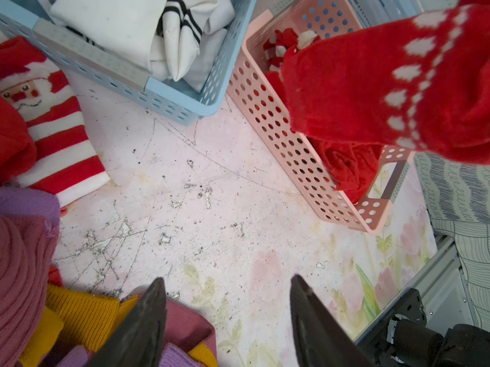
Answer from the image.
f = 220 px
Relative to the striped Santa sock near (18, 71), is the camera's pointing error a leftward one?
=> No
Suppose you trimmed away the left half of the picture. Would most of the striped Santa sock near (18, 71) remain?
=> No
